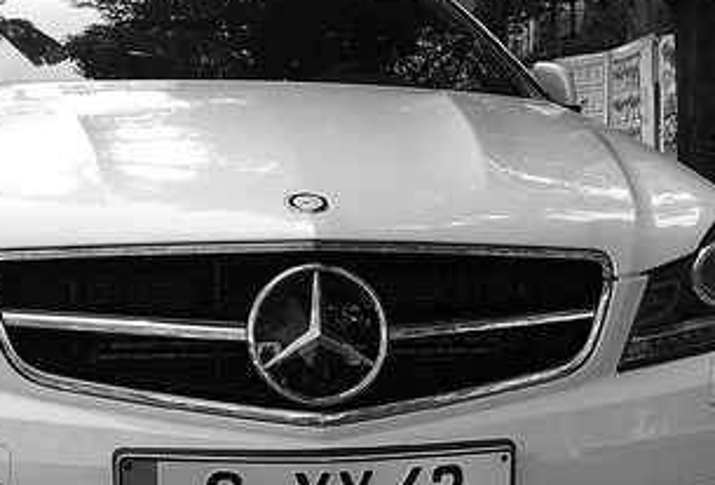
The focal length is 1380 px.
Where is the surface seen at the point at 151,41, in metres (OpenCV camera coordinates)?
(-0.55, -0.54, 3.70)

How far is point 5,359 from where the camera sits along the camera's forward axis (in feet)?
7.24

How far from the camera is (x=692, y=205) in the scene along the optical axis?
2676mm

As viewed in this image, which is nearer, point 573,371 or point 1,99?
point 573,371

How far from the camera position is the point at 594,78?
65.3 feet

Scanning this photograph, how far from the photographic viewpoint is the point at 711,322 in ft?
8.17

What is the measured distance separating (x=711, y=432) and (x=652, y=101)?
15010mm

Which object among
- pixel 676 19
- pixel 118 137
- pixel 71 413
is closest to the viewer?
pixel 71 413

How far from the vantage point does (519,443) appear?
2.23 metres

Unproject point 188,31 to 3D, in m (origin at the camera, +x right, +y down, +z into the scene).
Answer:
(-0.46, -0.57, 3.77)

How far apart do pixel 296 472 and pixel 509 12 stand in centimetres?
1528

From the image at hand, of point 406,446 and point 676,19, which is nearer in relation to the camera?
point 406,446

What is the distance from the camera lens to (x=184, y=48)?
3.69 metres

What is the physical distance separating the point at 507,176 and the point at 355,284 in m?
0.49

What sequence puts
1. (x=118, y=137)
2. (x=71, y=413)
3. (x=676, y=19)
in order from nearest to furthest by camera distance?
(x=71, y=413) < (x=118, y=137) < (x=676, y=19)

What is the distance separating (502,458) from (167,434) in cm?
54

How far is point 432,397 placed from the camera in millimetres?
2275

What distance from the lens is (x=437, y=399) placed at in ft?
7.44

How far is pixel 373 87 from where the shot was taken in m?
3.49

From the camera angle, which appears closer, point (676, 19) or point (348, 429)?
point (348, 429)

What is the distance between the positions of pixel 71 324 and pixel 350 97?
1261mm

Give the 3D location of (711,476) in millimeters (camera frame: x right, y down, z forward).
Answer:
(613, 406, 2376)

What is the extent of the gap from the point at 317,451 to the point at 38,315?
51 centimetres
